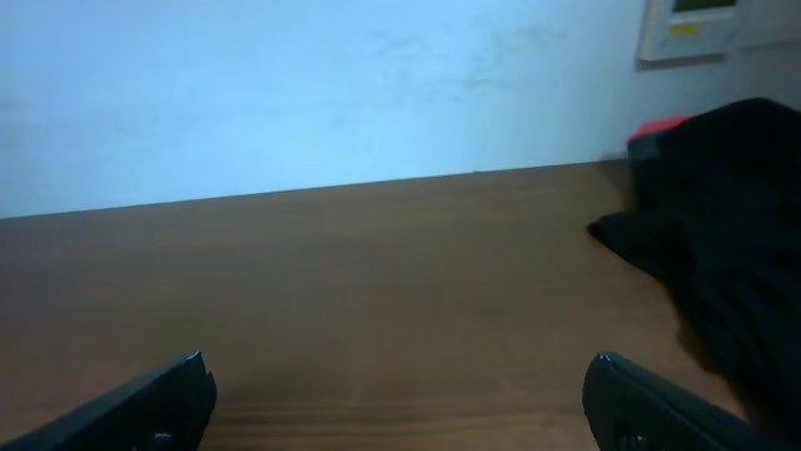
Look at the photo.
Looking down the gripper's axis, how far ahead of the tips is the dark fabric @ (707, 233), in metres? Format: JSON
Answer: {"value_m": 0.239}
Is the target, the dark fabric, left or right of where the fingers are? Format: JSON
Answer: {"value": "right"}
